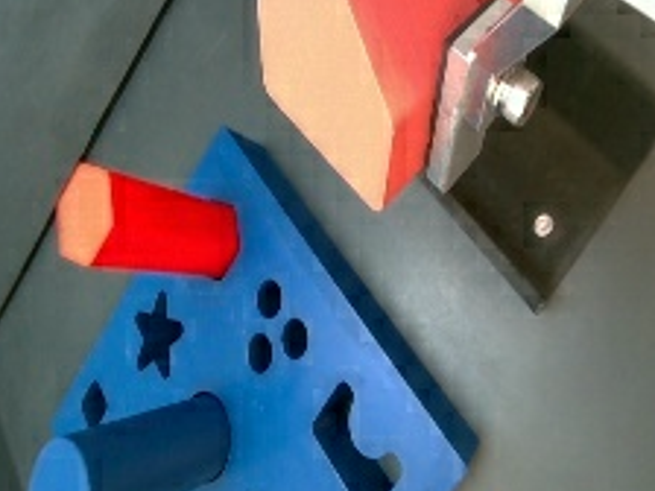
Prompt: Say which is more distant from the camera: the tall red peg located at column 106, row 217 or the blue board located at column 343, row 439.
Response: blue board

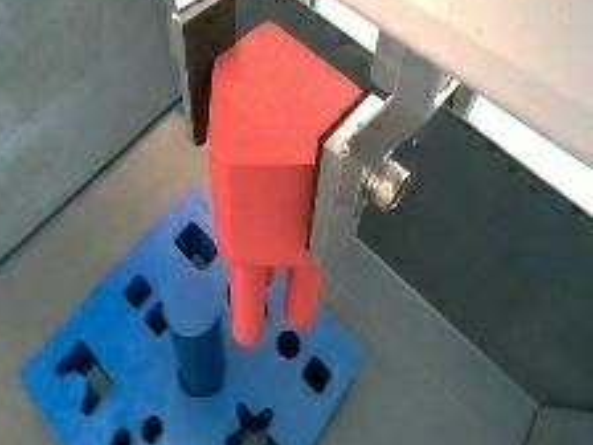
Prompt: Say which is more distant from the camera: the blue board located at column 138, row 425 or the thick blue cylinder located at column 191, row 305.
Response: blue board

